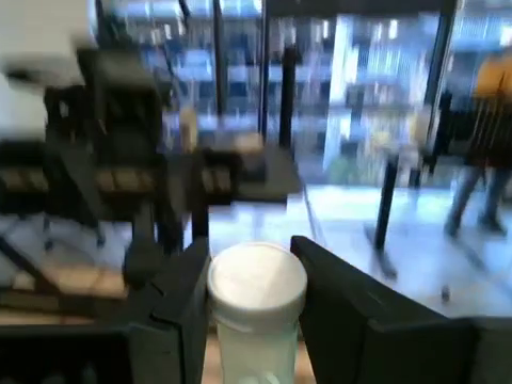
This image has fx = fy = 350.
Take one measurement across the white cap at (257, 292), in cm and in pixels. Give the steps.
Actual size ≈ 2.5 cm
Opposite edges: (257, 242), (257, 331)
Size in pixels = 331 - 242 = 89 px
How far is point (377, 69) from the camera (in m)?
3.307
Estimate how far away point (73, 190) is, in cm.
24.0
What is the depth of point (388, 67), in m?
3.274
